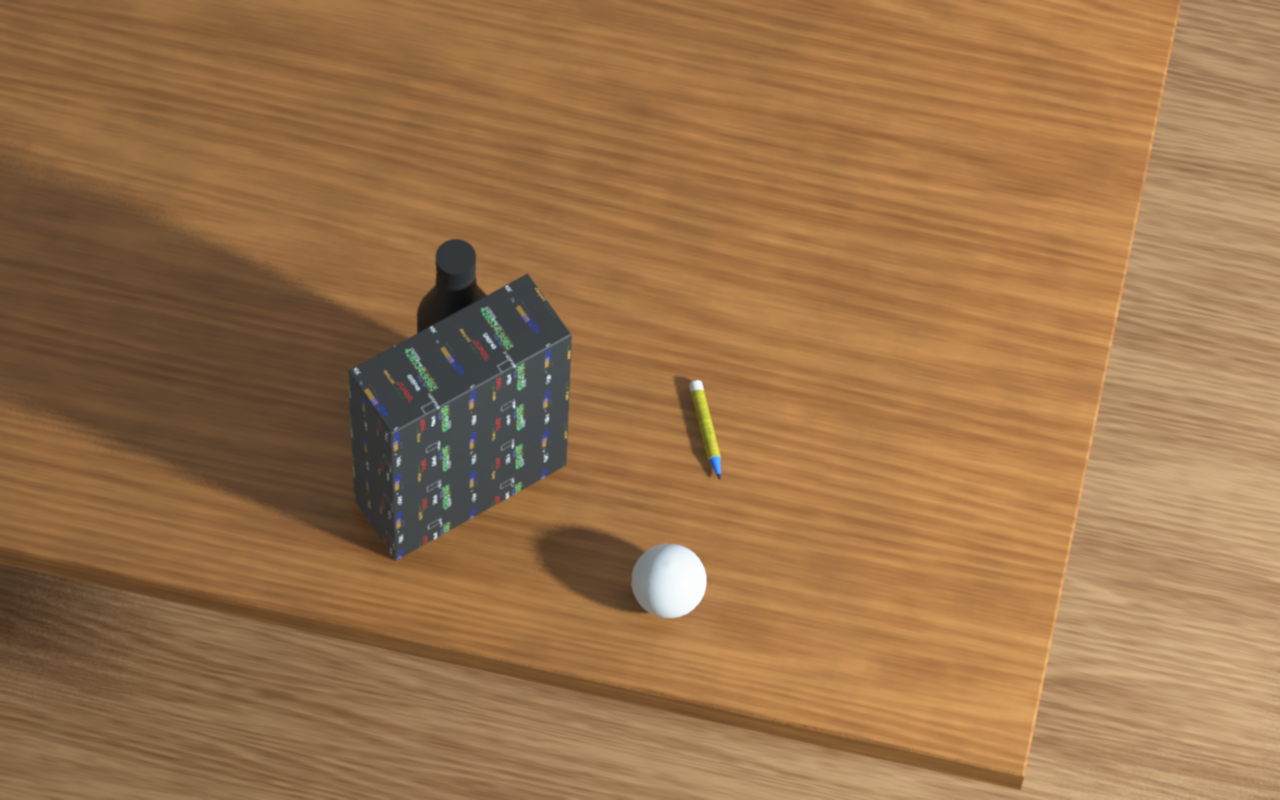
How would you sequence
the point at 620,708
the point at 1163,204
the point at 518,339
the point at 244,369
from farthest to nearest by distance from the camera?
the point at 1163,204 > the point at 620,708 > the point at 244,369 > the point at 518,339

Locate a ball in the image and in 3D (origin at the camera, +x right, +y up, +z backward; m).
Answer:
(668, 580), at (0.022, -0.136, -3.370)

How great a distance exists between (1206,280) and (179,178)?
1175mm

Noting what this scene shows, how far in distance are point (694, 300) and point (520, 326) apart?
0.29 m

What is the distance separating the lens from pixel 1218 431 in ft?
13.90

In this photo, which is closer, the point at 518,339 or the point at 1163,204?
the point at 518,339

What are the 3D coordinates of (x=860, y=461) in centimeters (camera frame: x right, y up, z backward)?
(17.2, -4.8, -348.3)

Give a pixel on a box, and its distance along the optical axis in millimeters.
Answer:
(460, 416), 3284 millimeters

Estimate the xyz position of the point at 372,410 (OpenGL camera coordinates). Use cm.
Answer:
(-19.5, -0.8, -325.4)

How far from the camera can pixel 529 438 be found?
3389 millimetres

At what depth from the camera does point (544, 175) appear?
3.59 m

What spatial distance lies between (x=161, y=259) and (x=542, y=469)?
0.36 meters

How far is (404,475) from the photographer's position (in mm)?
3311

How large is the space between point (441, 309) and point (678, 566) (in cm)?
26.6

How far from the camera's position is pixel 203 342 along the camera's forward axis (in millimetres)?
3512

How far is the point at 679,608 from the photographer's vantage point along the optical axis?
11.091 ft

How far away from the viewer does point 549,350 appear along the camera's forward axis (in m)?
3.28

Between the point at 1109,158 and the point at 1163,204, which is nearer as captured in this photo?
the point at 1109,158

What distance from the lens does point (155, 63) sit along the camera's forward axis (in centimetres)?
362.9
